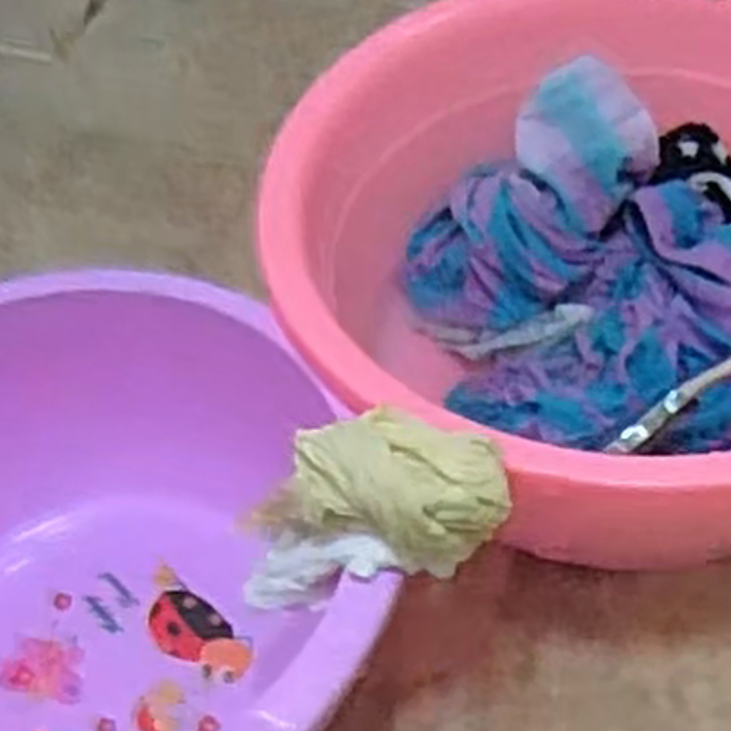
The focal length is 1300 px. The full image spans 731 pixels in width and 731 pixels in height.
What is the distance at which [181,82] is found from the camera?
116.3 cm

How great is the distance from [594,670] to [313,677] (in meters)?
0.236

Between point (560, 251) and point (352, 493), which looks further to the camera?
point (560, 251)

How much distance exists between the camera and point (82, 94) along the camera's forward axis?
3.844 feet

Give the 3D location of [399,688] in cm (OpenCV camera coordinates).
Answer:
(2.2, 20.5, 80.8)

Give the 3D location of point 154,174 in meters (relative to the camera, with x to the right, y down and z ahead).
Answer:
(-0.175, -0.157, 1.109)

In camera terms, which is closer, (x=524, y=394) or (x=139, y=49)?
(x=524, y=394)

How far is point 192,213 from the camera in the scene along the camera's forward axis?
1088mm

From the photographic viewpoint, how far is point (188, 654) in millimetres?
851

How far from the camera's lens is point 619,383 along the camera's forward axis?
87.7 centimetres

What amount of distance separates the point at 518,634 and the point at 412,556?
7.35 inches

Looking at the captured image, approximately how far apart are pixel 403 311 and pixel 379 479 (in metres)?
0.311

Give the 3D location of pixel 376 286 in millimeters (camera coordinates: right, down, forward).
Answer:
(8, -56, 934)

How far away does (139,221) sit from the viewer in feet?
3.568

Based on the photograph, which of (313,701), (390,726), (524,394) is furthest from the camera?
(524,394)

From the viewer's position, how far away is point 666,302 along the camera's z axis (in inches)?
36.29

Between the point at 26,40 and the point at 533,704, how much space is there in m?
0.759

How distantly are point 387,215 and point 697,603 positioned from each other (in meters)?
0.339

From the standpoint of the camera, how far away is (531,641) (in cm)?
82.6

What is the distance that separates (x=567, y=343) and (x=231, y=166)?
347mm

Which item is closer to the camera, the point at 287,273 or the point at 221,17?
the point at 287,273

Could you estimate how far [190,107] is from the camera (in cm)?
114.6

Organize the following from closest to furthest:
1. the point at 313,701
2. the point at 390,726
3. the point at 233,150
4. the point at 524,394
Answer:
the point at 313,701, the point at 390,726, the point at 524,394, the point at 233,150
